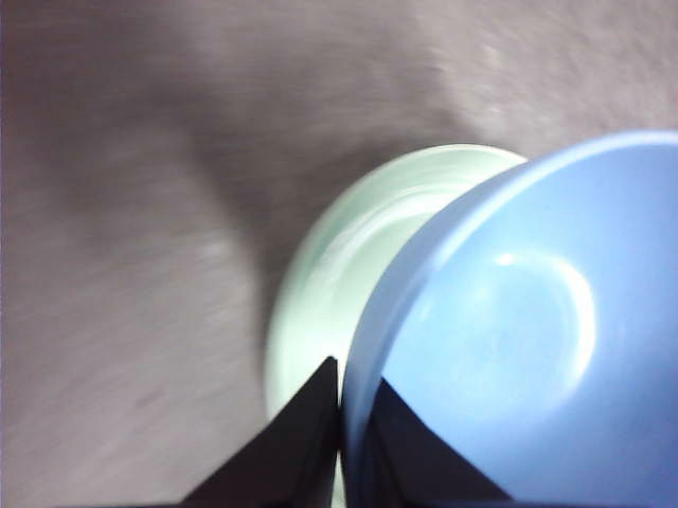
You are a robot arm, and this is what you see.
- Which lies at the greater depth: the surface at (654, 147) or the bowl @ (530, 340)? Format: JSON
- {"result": "bowl @ (530, 340)"}
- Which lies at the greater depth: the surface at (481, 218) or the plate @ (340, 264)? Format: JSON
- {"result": "plate @ (340, 264)"}
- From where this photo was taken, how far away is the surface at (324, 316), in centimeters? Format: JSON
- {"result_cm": 23.1}
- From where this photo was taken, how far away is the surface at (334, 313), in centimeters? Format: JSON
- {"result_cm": 23.4}
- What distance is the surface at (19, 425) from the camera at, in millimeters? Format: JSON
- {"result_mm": 192}
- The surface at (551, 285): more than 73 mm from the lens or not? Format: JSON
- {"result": true}
